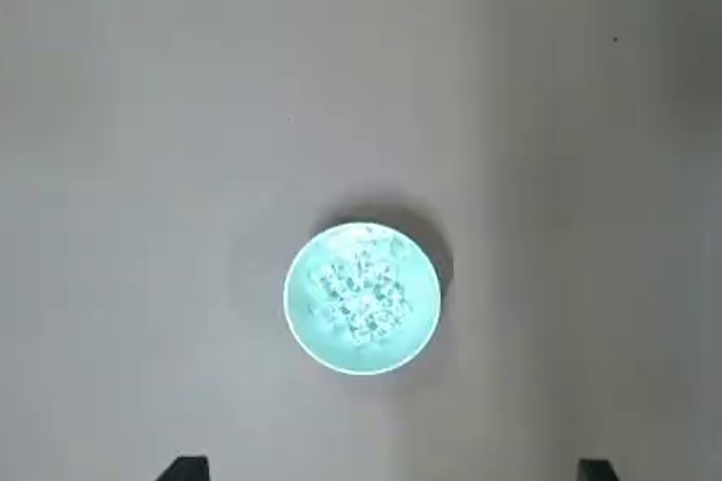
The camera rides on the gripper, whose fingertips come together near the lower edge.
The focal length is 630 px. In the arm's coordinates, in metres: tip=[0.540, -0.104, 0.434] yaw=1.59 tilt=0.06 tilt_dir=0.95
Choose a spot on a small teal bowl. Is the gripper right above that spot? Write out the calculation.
Small teal bowl: at (361, 282)
Spot straight below the gripper: (405, 248)
Error right in the image ~ -0.041 m
Error up in the image ~ -0.031 m
Image right, in the arm's axes = (cos(yaw), sin(yaw)) = (cos(1.59), sin(1.59)) = (-0.019, 1.000)
Image up, in the arm's axes = (-sin(yaw), cos(yaw)) = (-1.000, -0.019)
Move = error right * image right + error up * image up = -0.041 * (-0.019, 1.000) + (-0.031) * (-1.000, -0.019) = (0.032, -0.040) m
Target = tip + move = (0.540, -0.104) + (0.032, -0.040) = (0.572, -0.144) m
Length of the move = sqrt(0.032**2 + (-0.040)**2) = 0.051 m
Lined up (within 0.02 m)? 0.051 >= 0.02, so no
